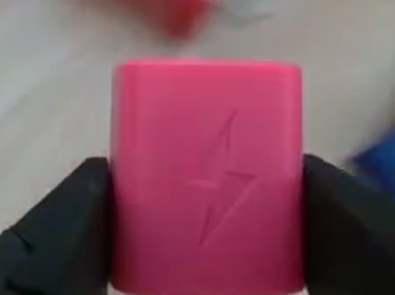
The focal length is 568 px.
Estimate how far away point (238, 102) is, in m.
0.092
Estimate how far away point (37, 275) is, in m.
0.063
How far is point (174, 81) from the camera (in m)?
0.093
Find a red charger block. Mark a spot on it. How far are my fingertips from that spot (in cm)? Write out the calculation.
Where the fingertips would meet: at (198, 176), depth ≈ 11.0 cm
Red charger block: at (207, 177), depth ≈ 9.0 cm
Forward = object depth − fingertip depth = 9.0 − 11.0 = -2.0 cm
Right of the fingertips ≈ 0.0 cm
Down from the fingertips ≈ -0.3 cm
Total distance = √(forward² + right² + down²) = √((-2.0)² + 0.0² + (-0.3)²) = 2.0 cm
